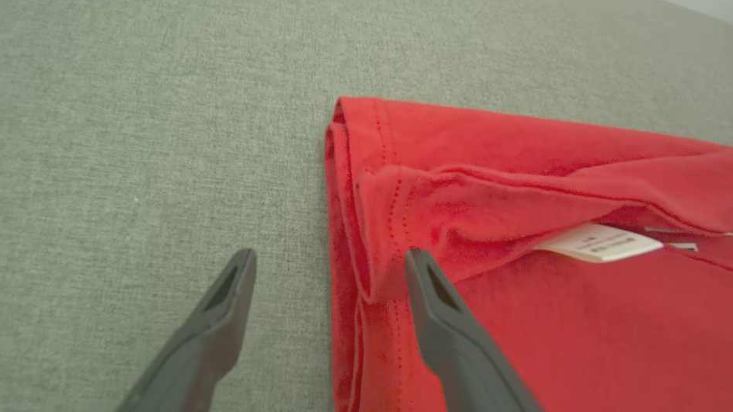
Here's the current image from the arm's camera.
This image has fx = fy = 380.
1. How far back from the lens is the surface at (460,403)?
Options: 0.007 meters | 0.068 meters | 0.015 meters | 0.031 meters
0.068 meters
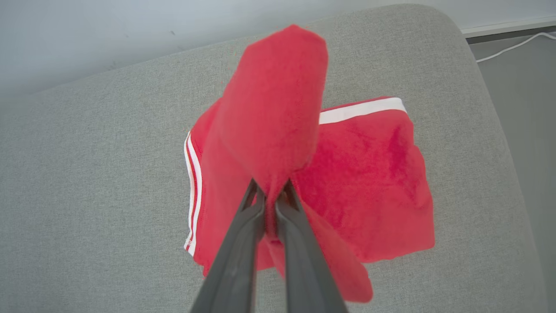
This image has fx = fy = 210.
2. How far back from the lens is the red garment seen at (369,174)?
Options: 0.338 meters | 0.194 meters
0.194 meters
